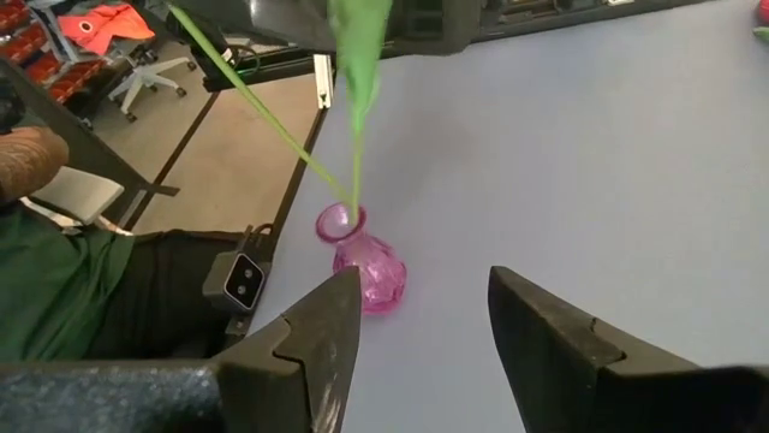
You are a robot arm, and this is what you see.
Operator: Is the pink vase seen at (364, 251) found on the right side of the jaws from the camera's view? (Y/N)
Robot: N.
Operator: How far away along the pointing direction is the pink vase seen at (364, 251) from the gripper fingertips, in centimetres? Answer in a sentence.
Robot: Along the gripper's pointing direction, the pink vase seen at (364, 251) lies ahead of the fingertips by 17.3 cm.
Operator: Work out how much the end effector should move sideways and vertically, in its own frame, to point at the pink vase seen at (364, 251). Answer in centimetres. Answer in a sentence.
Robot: To center the pink vase seen at (364, 251) on the tool axis, the gripper moves 3.0 cm left and 7.2 cm down.
